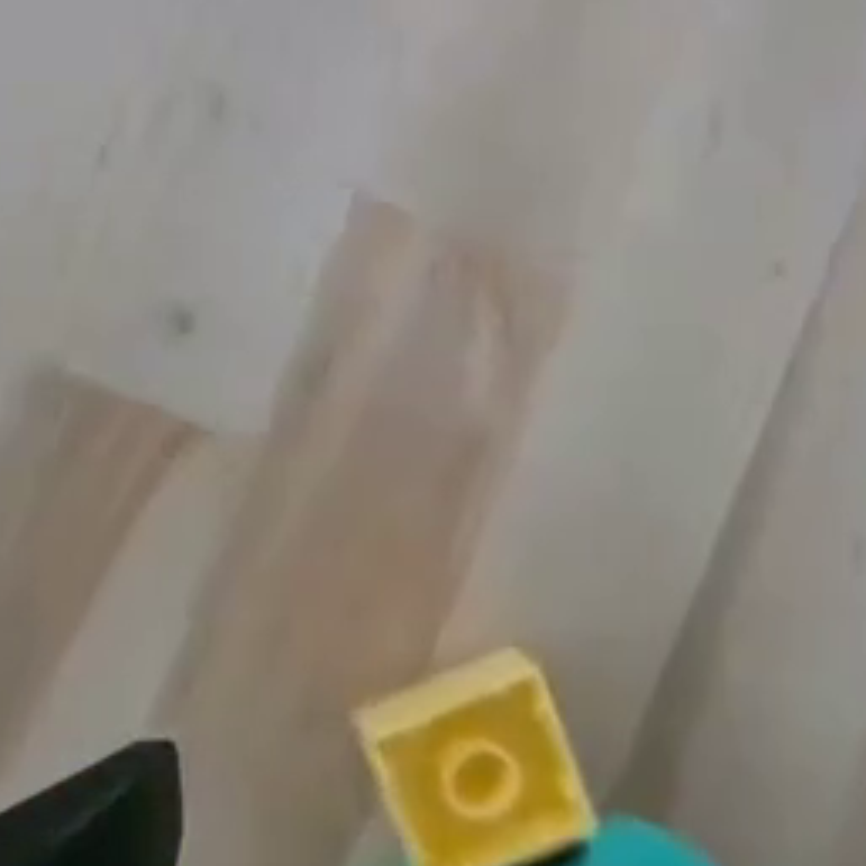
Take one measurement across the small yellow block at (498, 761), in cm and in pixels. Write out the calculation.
True size ~ 3.3 cm
Opposite edges: (384, 808), (565, 735)
Size in pixels = sqrt((565 - 384)**2 + (808 - 735)**2) = 195 px
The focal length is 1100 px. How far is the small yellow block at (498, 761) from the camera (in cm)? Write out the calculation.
Distance = focal length * true size / size in pixels = 1100 * 3.3 / 195 = 18.6 cm
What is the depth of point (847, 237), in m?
0.205
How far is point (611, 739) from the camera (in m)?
0.211
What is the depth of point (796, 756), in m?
0.217
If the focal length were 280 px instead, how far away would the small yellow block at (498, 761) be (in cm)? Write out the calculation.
Distance = focal length * true size / size in pixels = 280 * 3.3 / 195 = 4.7 cm
